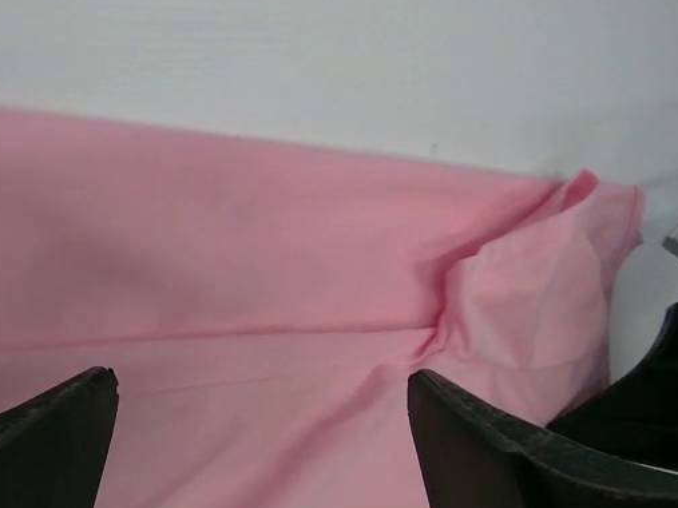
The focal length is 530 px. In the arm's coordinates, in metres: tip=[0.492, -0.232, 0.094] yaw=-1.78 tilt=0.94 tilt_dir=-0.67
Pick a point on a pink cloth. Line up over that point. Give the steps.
Pink cloth: at (262, 289)
Going straight down, the gripper lands at: (180, 351)
Gap right in the picture: about 0.034 m
Gap up in the picture: about 0.024 m
Picture right, in the arm's axes = (cos(yaw), sin(yaw)) = (cos(-1.78), sin(-1.78)) = (-0.208, -0.978)
Picture up, in the arm's axes = (-sin(yaw), cos(yaw)) = (0.978, -0.208)
Move = gap right * picture right + gap up * picture up = 0.034 * (-0.208, -0.978) + 0.024 * (0.978, -0.208) = (0.016, -0.038) m
New position = tip + move = (0.492, -0.232) + (0.016, -0.038) = (0.508, -0.270) m
Distance to move = sqrt(0.016^2 + (-0.038)^2) = 0.041 m
Already lined up (within 0.02 m)? 0.041 >= 0.02, so no
